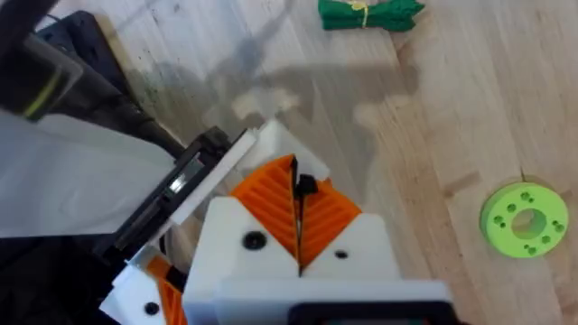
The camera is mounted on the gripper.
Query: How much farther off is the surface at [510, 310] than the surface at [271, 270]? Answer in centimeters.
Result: Subtracting the depth of the surface at [271, 270] from that of the surface at [510, 310] gives 29.4 centimetres.
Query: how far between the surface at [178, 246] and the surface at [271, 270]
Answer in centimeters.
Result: The vector from the surface at [178, 246] to the surface at [271, 270] has a length of 33.5 centimetres.
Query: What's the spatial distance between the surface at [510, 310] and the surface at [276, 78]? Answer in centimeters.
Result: The Euclidean distance from the surface at [510, 310] to the surface at [276, 78] measures 41.0 centimetres.
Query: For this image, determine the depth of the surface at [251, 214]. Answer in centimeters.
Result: The surface at [251, 214] has a depth from the camera of 15.1 centimetres.
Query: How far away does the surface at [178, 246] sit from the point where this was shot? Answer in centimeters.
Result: In this image, the depth of the surface at [178, 246] is roughly 42.1 centimetres.
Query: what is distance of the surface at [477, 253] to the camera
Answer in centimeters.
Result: Measured from the camera, the surface at [477, 253] is 40.3 centimetres away.
